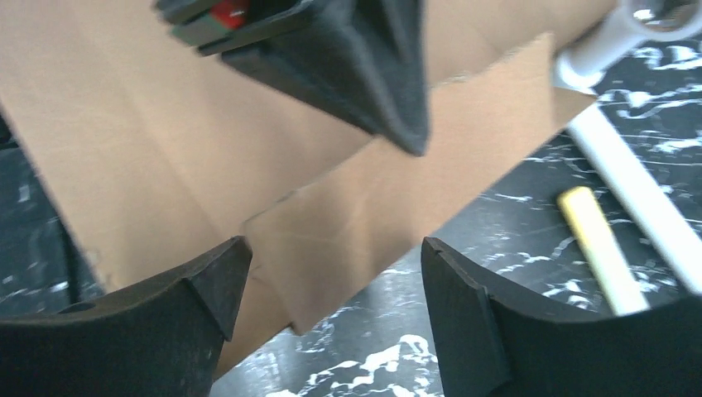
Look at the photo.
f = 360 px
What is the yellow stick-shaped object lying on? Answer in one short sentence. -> It is lying on a dark surface with a white marble pattern.
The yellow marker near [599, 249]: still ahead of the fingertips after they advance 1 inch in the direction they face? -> Yes.
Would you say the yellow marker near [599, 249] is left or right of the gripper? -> Right.
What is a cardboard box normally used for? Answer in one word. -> Storage
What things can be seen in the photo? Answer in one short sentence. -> There is brown cardboard, a black object with red and green parts, a yellow stick-shaped object, a white tube-like object, black gripper fingers and a dark marbled surface.
